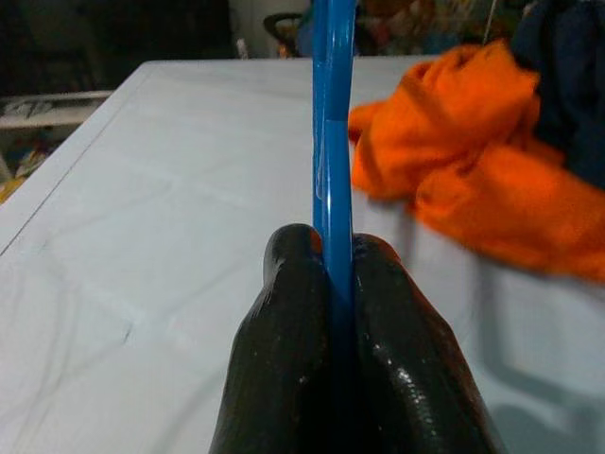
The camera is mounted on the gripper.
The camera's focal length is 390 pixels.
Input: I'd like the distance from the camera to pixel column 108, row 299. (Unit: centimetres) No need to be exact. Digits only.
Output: 19
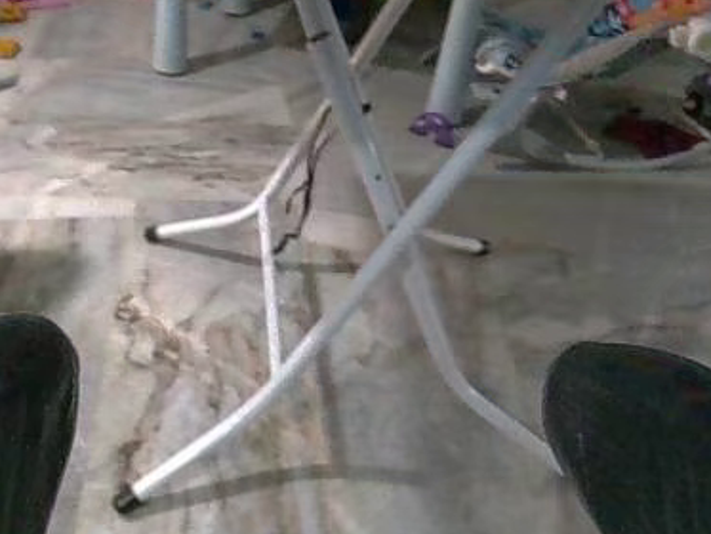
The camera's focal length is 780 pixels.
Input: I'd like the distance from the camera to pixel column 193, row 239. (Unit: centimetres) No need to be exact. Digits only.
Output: 132
